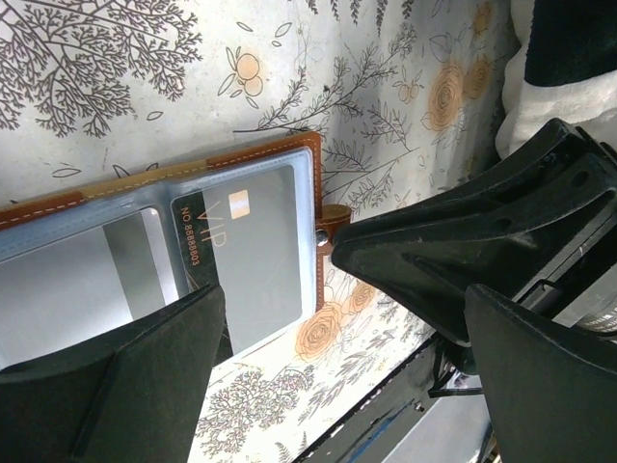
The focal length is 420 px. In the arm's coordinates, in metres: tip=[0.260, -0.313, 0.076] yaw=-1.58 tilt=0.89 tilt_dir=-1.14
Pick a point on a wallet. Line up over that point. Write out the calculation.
Wallet: pixel (69, 262)
Where the gripper would land: (256, 237)
Gap right in the image ≈ -0.067 m
Gap up in the image ≈ 0.018 m, after correcting for the viewing angle (in raw pixels, the point is below the landing spot)
Image right, in the arm's axes = (cos(yaw), sin(yaw)) = (cos(-1.58), sin(-1.58)) = (-0.009, -1.000)
Image up, in the arm's axes = (-sin(yaw), cos(yaw)) = (1.000, -0.009)
Move = gap right × image right + gap up × image up = -0.067 × (-0.009, -1.000) + 0.018 × (1.000, -0.009) = (0.019, 0.067) m
Goal = tip + move = (0.260, -0.313) + (0.019, 0.067) = (0.279, -0.246) m
Length of the move = √(0.019² + 0.067²) = 0.070 m
Lined up before the move (within 0.02 m)? 0.070 ≥ 0.02, so no
